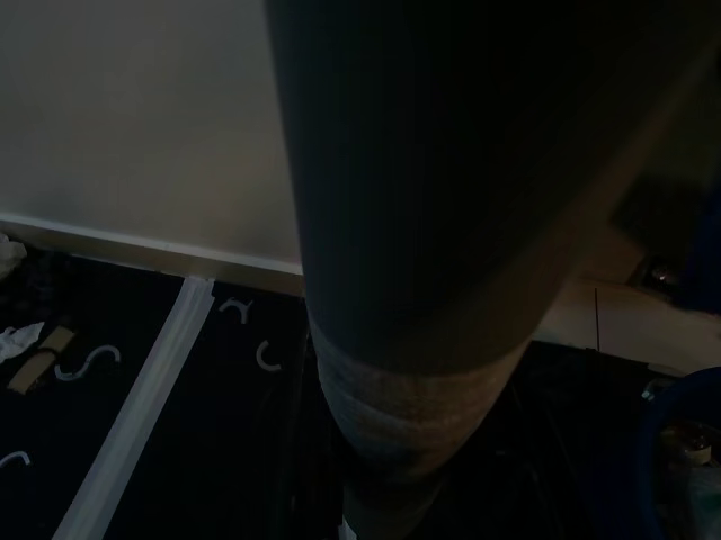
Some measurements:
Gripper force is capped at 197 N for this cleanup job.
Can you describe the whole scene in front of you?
A large, dark, rounded shape fills the middle of a dimly lit view, with a lighter band near its lower end. To the left, a pale strip runs across a black surface with a few small curved pieces and some crumpled white material on it, and a plain wall stands behind. At the lower right is part of a blue, round-rimmed container with things inside.
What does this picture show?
It shows a dim view of a black surface with a pale strip and small curved pieces on it, a wall behind, a big dark tapering shape in the middle and part of a blue container on the right.
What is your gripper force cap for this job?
197 N
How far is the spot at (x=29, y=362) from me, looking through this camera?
About 82 cm.
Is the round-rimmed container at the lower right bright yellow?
No, that container is blue.
